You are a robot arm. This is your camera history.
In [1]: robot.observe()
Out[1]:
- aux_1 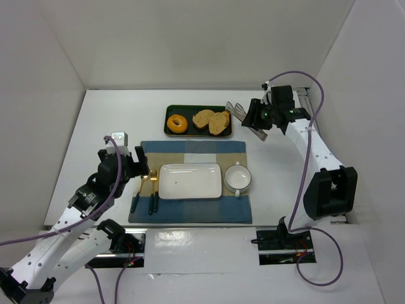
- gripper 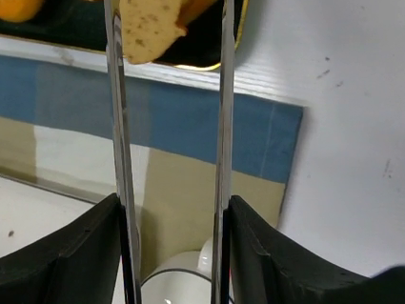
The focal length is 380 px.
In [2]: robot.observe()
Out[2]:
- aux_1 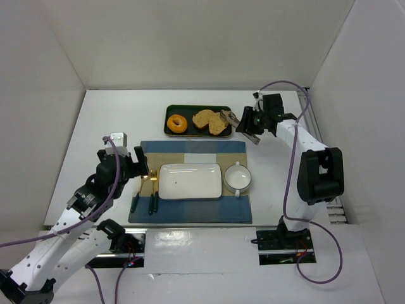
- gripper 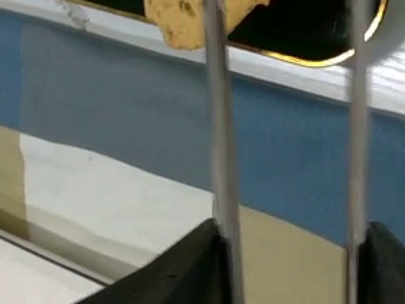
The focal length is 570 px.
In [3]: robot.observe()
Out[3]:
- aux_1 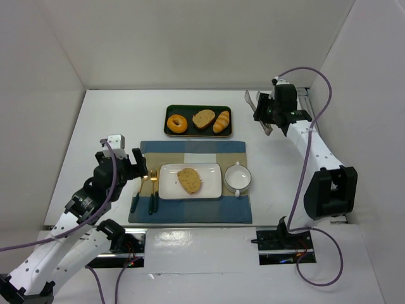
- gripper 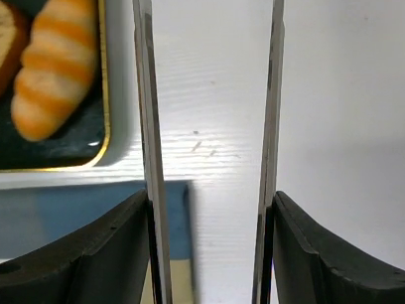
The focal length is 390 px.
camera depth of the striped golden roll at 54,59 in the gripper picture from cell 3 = 12 in
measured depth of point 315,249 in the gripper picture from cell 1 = 12 in
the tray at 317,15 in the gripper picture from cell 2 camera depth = 9 in
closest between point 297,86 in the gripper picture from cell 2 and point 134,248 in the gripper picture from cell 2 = point 297,86 in the gripper picture from cell 2
